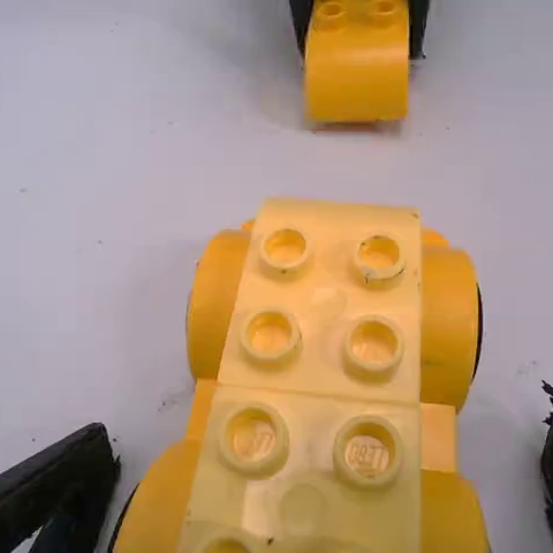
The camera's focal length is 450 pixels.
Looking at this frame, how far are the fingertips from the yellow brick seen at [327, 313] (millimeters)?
about 36 millimeters
